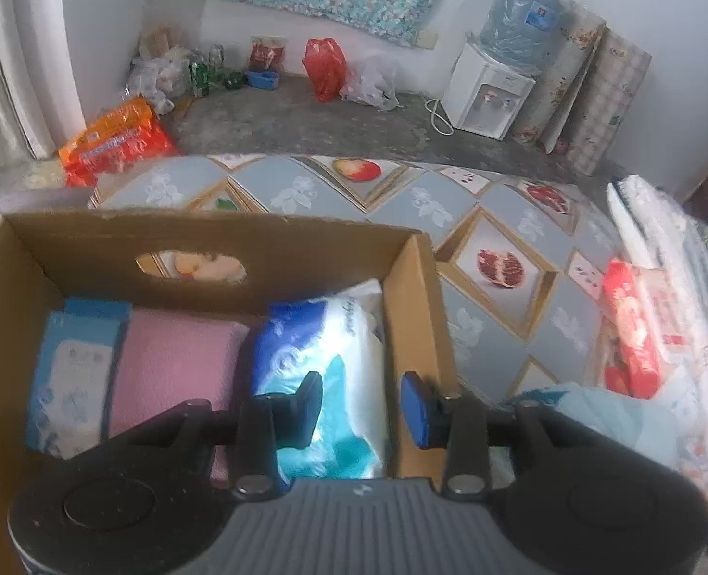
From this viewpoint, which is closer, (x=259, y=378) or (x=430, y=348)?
(x=430, y=348)

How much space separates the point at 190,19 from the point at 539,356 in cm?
172.5

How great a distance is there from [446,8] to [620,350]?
1.501 m

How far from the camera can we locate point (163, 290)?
0.228 meters

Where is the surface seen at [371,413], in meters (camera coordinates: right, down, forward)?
(0.009, 0.068, 0.184)

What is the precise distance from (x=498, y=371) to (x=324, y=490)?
10.64 inches

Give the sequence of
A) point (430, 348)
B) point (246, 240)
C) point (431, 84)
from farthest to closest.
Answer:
1. point (431, 84)
2. point (246, 240)
3. point (430, 348)

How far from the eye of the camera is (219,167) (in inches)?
13.95

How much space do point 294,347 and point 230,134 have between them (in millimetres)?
1153

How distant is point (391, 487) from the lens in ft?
0.200

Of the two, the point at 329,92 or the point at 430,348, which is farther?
the point at 329,92

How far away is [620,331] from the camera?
34.5 centimetres

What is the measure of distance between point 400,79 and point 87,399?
5.549 ft

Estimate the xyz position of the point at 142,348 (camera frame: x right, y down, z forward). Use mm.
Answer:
(-146, 41, 213)

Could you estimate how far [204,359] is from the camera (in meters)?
0.220

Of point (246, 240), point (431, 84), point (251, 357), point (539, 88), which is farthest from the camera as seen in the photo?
point (431, 84)

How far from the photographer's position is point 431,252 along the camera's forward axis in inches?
7.62

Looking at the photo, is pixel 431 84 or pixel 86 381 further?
pixel 431 84

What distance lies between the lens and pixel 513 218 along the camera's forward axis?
417 millimetres

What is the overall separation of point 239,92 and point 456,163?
947mm

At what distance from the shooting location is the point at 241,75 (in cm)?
130.3

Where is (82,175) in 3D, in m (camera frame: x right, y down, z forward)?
(-0.887, -0.371, 0.879)

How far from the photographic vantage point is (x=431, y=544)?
0.148 feet
